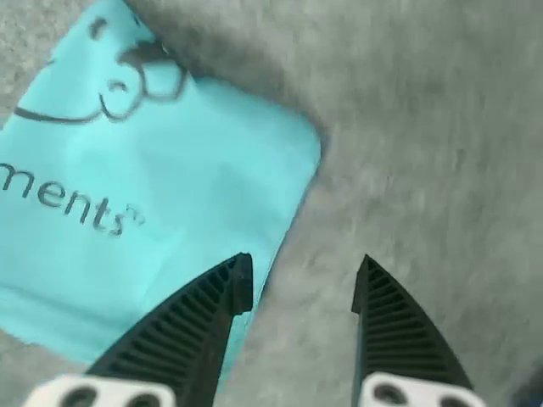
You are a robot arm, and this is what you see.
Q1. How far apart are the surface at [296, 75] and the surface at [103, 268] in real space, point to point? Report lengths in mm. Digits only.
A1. 151

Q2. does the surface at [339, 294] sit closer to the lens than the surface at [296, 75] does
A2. no

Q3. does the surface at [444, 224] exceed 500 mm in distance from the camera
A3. no

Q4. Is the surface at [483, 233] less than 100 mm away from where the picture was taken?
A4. no

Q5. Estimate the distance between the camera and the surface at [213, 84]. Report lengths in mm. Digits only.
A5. 195

